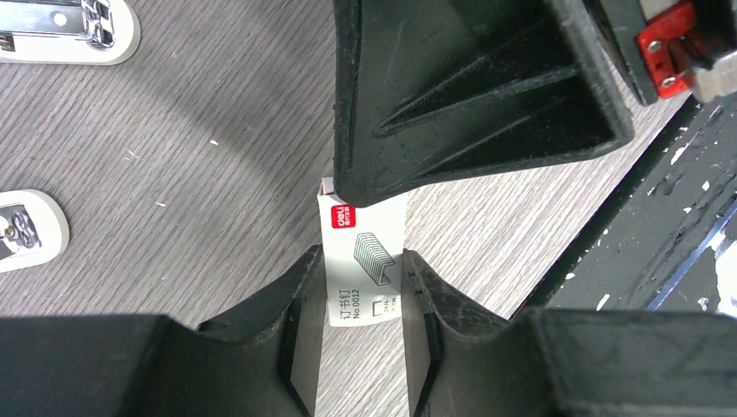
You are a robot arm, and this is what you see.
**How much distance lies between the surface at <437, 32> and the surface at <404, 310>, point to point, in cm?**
8.2

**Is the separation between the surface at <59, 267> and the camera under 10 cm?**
No

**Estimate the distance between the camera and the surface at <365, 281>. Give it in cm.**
13.9

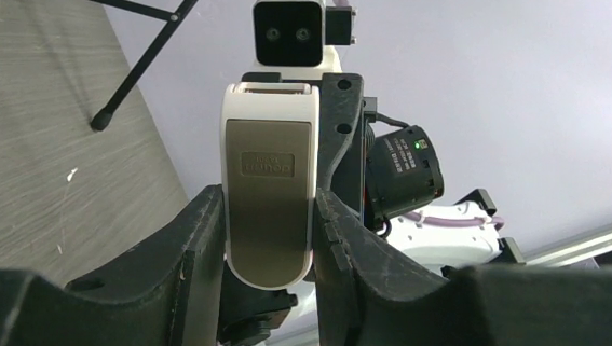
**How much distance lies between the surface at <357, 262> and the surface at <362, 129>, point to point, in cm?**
16.9

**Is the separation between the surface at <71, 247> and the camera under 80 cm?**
Yes

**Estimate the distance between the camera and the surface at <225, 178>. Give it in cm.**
13.8

